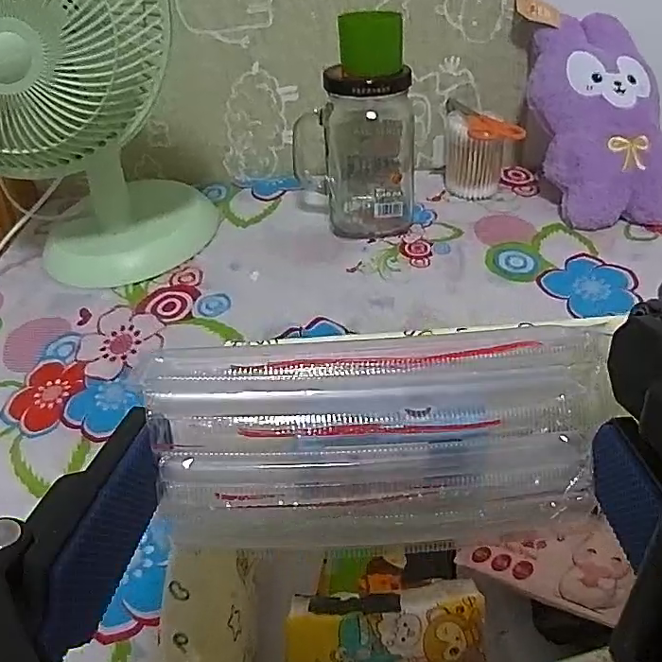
<question>If a printer prints this photo starting from its bottom edge, which of the purple plush or the colourful tissue pack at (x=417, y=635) gets printed first?</question>
<answer>The colourful tissue pack</answer>
<question>Someone mistakenly called the bigger of these two the smaller one. Which did they call smaller, the green lid or the purple plush?</question>
<answer>The purple plush</answer>
<question>If the image were cropped to keep only x >= width / 2, would the green fan be cut out?</question>
<answer>Yes</answer>
<question>Does a band rising from the image's bottom edge touch the colourful tissue pack before it touches the purple plush?</question>
<answer>Yes</answer>
<question>Would a negative result for the width of the purple plush minus the width of the green lid indicate a calculation mistake?</question>
<answer>Yes</answer>
<question>Sliding the purple plush straight sideways out of the frame, which way is the shorter trip, right or left?</question>
<answer>Right</answer>
